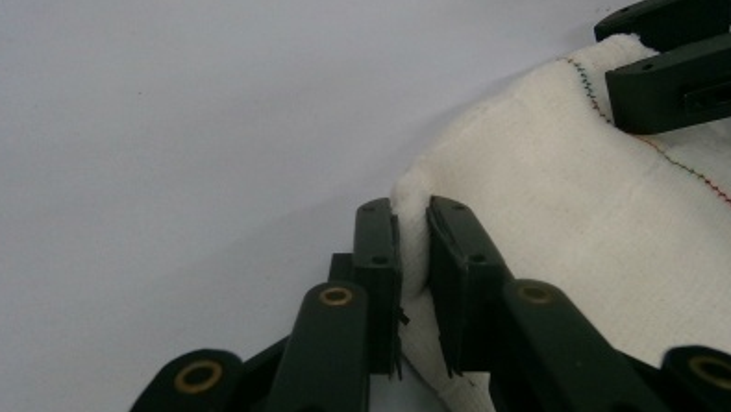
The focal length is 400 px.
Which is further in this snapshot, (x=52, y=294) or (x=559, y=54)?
(x=559, y=54)

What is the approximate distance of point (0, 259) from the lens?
0.106 metres

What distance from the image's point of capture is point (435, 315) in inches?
3.42

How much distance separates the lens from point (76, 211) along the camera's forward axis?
4.49 inches

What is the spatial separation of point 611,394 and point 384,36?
14.9 centimetres

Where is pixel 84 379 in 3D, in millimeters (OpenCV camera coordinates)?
(-67, 41, 94)

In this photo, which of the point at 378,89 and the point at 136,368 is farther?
the point at 378,89

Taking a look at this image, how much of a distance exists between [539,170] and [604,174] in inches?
0.71

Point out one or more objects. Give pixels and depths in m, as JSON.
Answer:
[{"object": "cloth", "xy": [570, 211], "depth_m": 0.099}]

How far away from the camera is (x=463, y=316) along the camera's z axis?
72 millimetres

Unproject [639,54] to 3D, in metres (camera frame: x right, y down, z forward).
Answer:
(0.094, -0.052, 0.137)

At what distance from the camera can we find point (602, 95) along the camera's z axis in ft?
0.412

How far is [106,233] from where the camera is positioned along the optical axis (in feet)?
0.367

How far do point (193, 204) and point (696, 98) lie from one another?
142 millimetres

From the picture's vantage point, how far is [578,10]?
0.187m

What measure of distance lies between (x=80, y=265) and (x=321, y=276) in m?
0.064

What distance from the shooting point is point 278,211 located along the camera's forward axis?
121 mm

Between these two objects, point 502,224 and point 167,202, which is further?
point 167,202
